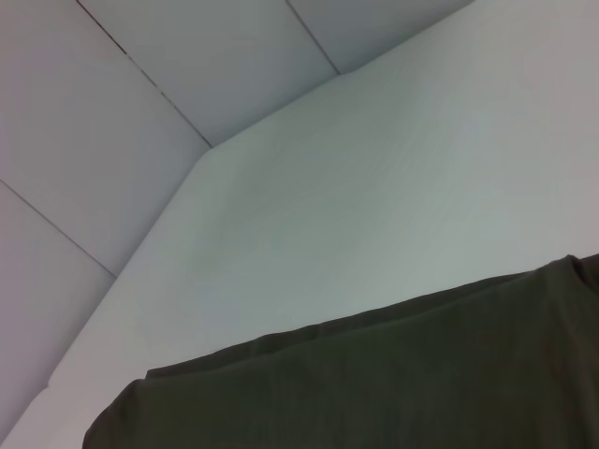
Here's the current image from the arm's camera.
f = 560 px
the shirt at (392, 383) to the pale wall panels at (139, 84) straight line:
36.3 in
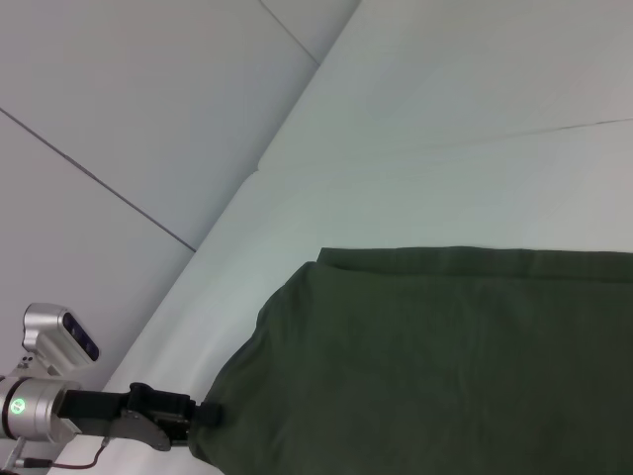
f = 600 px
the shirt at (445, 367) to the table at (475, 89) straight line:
12.3 in
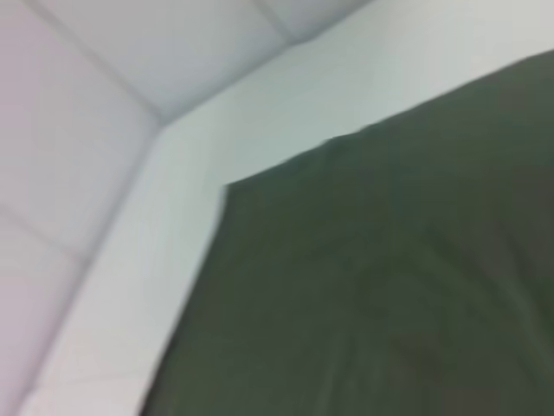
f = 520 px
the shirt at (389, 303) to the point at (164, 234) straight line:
18.7 in
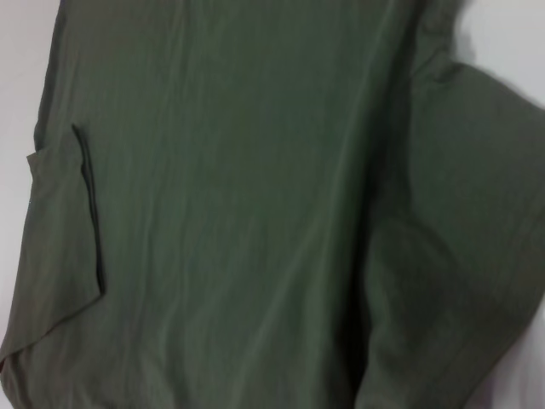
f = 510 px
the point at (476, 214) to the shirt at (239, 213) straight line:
6.0 in
